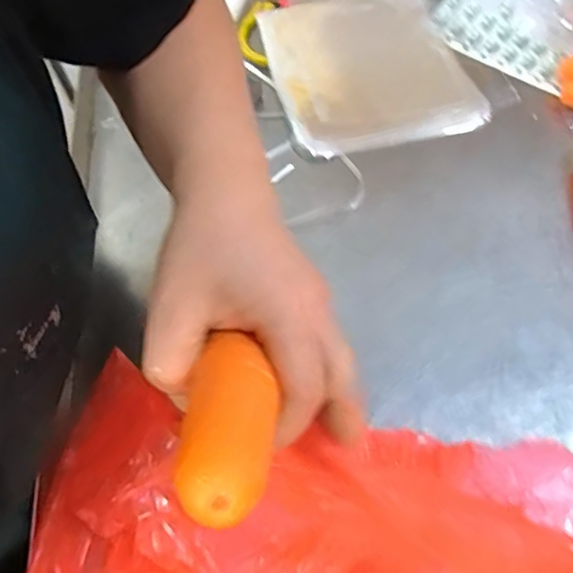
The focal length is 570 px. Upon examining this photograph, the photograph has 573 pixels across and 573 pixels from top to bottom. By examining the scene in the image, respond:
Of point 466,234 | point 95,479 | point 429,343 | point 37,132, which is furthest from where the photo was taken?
point 466,234

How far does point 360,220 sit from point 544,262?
0.519 feet

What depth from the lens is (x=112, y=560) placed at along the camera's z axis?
1.177ft

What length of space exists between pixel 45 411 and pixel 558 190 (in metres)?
0.465

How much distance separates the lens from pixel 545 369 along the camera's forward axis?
43.8 centimetres

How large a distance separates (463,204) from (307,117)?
172mm

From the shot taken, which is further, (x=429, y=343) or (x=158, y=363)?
(x=429, y=343)

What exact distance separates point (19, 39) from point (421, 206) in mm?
368

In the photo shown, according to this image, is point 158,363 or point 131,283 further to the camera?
point 131,283

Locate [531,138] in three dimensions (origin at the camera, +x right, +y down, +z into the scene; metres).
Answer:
(0.244, -0.148, 0.565)

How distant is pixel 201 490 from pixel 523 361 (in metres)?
0.347

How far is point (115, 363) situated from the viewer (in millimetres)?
399

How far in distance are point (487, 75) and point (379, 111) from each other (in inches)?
5.34

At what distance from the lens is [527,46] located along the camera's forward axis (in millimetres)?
624

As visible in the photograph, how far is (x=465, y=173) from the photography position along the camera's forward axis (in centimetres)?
54.4

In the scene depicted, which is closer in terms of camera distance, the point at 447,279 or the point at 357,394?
the point at 357,394

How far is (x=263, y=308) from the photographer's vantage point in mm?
241

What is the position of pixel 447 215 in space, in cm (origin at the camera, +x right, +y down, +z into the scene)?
(14.5, -6.4, 51.5)

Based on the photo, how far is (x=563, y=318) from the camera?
1.508 ft

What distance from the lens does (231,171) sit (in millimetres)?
268

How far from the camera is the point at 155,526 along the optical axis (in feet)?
1.074

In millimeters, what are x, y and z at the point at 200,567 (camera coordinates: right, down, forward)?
(-47, 154, 322)

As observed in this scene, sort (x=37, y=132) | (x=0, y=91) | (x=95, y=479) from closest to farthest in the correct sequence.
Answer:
(x=0, y=91) → (x=37, y=132) → (x=95, y=479)
